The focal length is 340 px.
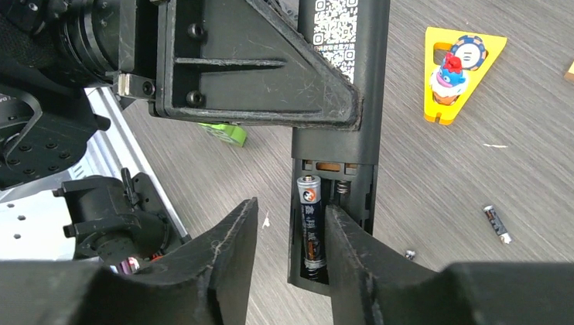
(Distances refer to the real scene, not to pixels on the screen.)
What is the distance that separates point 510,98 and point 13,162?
48.2 centimetres

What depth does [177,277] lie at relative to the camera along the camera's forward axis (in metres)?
0.067

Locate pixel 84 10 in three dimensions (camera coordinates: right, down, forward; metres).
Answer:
(-0.103, -0.077, 0.174)

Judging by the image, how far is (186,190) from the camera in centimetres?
49.1

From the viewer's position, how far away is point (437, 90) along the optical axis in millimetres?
374

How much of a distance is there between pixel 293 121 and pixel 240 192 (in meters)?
0.338

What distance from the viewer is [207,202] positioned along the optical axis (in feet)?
1.553

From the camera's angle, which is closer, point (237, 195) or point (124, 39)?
point (124, 39)

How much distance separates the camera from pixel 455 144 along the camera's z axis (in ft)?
1.298

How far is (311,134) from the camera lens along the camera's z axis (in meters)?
0.143

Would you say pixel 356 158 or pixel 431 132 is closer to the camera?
pixel 356 158

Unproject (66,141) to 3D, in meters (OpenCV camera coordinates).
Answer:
(-0.144, -0.014, 0.222)

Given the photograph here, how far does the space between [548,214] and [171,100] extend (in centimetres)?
39.3

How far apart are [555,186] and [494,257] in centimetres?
10.2

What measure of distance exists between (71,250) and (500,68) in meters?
0.528

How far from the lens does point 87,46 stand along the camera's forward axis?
0.589 ft

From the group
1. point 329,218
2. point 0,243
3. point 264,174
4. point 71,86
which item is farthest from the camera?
point 264,174

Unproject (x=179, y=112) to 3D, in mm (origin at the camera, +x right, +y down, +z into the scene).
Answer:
(-47, -22, 147)

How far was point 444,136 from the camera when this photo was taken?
403mm

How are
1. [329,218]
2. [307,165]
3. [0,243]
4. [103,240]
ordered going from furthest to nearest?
[103,240], [0,243], [307,165], [329,218]

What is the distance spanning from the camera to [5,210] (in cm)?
31.6

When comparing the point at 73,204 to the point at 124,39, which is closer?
the point at 124,39

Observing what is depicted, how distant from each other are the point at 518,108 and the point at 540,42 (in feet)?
0.306
